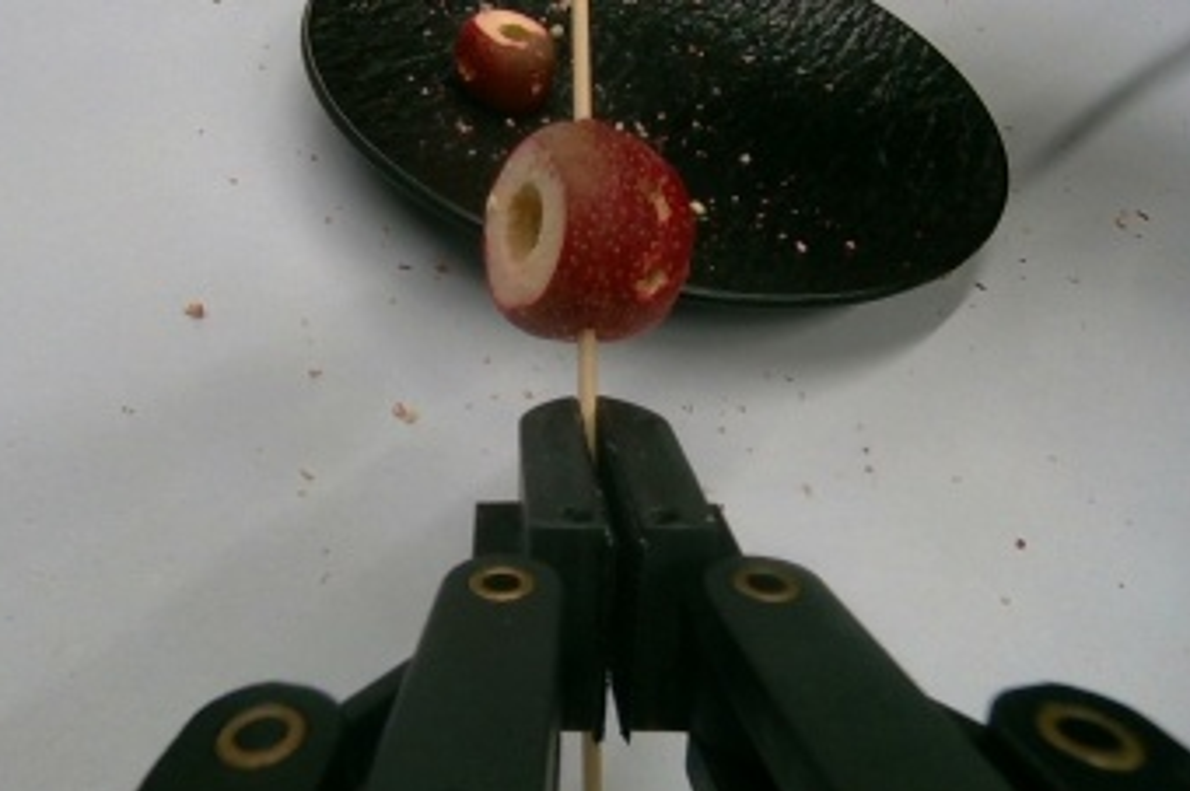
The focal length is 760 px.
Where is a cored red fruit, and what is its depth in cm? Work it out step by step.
Pixel: (586, 236)
Edges: (589, 120), (589, 327)
Size in the image = 327 - 120 = 207 px
Actual size ≈ 2.3 cm
Distance from the camera = focal length * actual size / size in the image = 760 * 2.3 / 207 = 8.4 cm
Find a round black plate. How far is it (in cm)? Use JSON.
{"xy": [820, 124], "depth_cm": 23.9}
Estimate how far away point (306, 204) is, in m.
0.198
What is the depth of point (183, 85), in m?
0.221
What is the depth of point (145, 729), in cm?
12.0
